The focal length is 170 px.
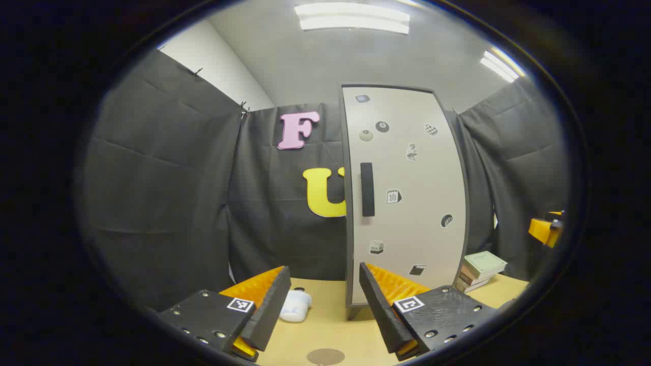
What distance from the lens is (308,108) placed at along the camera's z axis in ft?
3.916

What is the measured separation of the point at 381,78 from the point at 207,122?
8.760 feet

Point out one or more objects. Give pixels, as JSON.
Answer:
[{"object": "coaster", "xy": [326, 356]}]

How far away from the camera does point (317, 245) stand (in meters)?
1.028

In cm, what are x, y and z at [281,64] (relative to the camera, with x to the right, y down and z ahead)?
(-71.0, -224.1, 189.5)

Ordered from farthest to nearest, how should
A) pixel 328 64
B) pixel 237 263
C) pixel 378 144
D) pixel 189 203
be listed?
pixel 328 64 → pixel 237 263 → pixel 189 203 → pixel 378 144

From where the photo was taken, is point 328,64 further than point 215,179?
Yes

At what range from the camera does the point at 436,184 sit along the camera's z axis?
532 millimetres

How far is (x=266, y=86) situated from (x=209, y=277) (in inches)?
128.45

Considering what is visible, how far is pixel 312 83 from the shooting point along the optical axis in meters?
2.351

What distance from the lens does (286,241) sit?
1039mm

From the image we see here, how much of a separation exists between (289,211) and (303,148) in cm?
52.0

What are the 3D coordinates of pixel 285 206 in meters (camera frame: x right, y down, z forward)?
(-0.271, 0.168, 1.079)

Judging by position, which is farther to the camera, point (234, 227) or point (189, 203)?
point (234, 227)

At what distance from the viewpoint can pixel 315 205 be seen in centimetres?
103.6

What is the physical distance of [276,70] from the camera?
6.565 ft

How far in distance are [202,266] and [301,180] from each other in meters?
1.025

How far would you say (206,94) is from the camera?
34.87 inches
